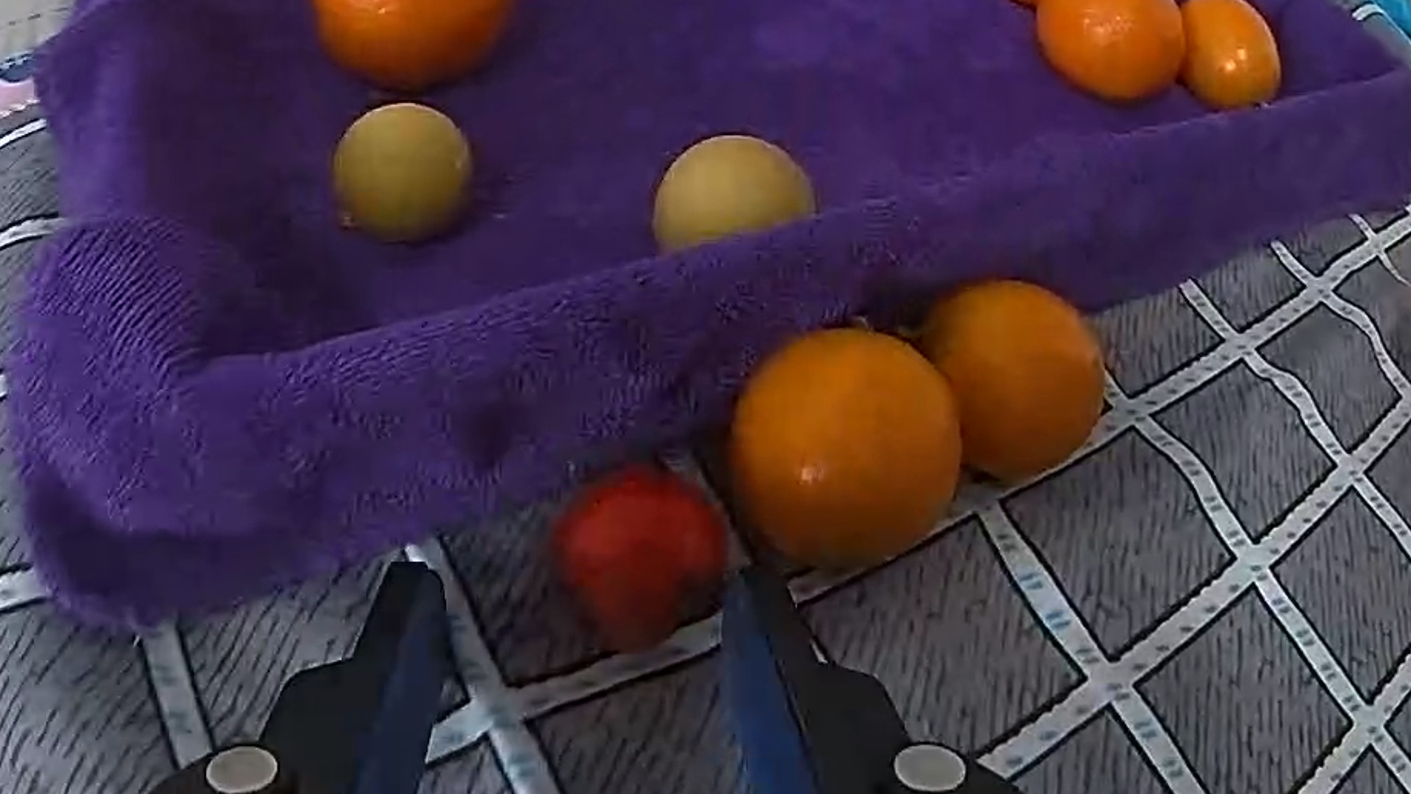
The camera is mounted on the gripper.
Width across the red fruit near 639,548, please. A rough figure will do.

~0.02 metres

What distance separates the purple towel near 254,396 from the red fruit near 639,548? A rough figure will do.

~0.05 metres

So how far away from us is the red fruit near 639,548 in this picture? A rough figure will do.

~0.12 metres

